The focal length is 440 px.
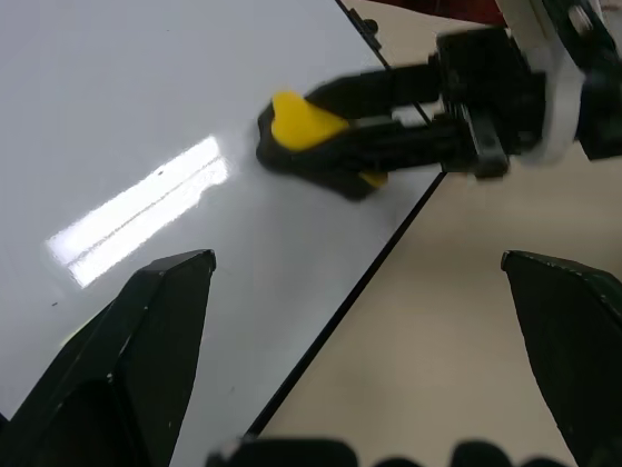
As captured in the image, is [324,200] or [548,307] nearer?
[548,307]

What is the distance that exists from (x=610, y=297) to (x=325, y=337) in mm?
155

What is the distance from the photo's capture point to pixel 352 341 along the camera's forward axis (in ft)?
0.692

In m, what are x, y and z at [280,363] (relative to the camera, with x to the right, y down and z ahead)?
(-0.014, 0.059, 0.199)

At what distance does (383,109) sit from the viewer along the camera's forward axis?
225 mm

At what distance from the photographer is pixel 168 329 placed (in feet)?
0.247

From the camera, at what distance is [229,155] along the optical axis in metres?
0.223

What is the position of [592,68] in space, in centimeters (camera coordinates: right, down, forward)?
(9.8, -5.8, 14.7)

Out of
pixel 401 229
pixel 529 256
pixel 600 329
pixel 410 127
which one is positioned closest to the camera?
pixel 600 329

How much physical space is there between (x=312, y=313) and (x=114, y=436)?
0.156m

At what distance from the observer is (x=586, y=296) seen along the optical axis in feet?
0.234

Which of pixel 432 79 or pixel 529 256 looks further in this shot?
pixel 432 79

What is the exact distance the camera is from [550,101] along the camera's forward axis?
0.559ft

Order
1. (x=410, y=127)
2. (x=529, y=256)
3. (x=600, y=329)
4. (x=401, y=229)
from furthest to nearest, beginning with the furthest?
(x=401, y=229) → (x=410, y=127) → (x=529, y=256) → (x=600, y=329)

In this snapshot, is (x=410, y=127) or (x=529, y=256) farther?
(x=410, y=127)

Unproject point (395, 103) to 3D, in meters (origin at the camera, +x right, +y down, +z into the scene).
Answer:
(0.044, -0.067, 0.224)

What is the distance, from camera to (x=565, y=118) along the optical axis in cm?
17.2

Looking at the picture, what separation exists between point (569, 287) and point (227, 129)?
0.613 feet

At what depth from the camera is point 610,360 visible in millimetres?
66

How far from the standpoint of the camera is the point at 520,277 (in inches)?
3.77

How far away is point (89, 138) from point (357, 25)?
0.226 meters

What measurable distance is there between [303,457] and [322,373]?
152 mm

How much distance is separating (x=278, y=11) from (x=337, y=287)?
18.3cm
